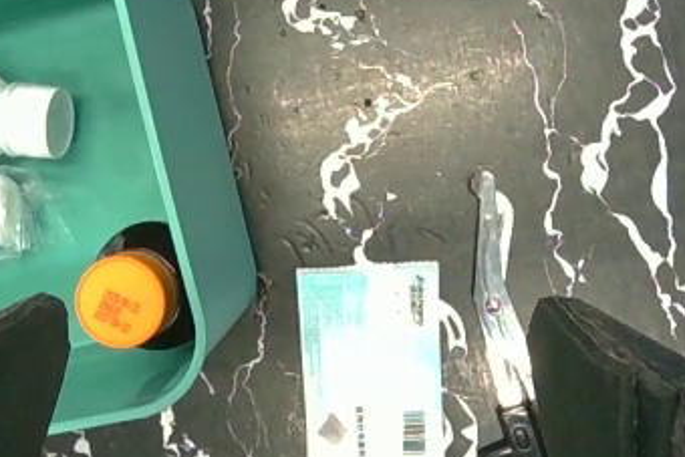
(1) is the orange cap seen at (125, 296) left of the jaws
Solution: yep
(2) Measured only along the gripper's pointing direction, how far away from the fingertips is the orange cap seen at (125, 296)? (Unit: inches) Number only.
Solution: 2.1
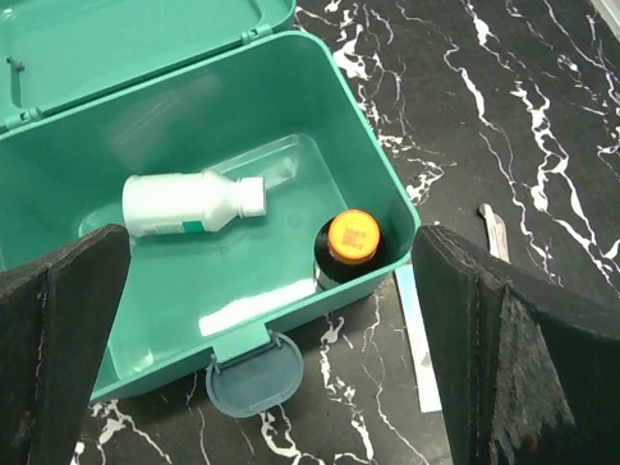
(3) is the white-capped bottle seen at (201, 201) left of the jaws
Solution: yep
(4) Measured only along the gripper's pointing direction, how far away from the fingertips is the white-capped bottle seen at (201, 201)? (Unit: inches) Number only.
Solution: 5.2
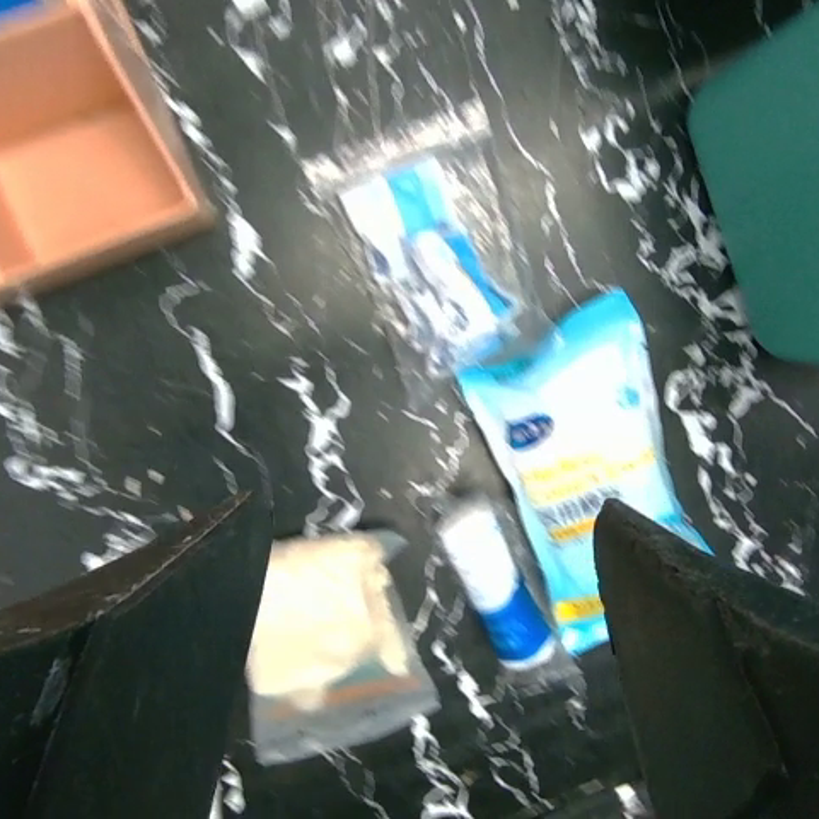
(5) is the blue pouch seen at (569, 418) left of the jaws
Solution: nope
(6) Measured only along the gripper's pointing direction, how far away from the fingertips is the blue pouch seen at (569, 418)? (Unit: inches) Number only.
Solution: 4.8
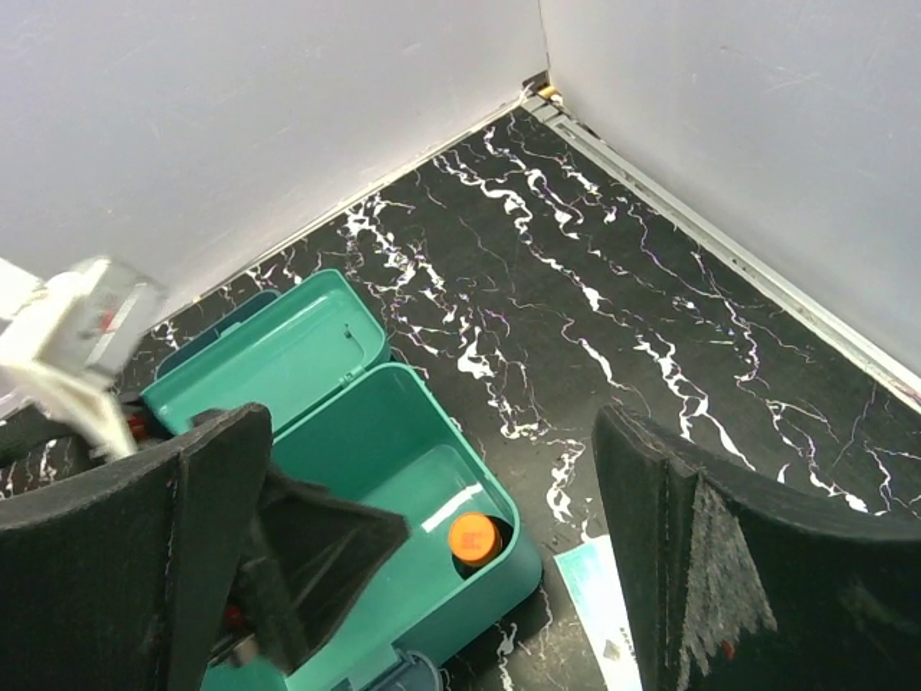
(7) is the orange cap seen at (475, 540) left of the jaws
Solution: nope
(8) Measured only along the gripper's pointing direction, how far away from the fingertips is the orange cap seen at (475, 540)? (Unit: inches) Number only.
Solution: 1.7
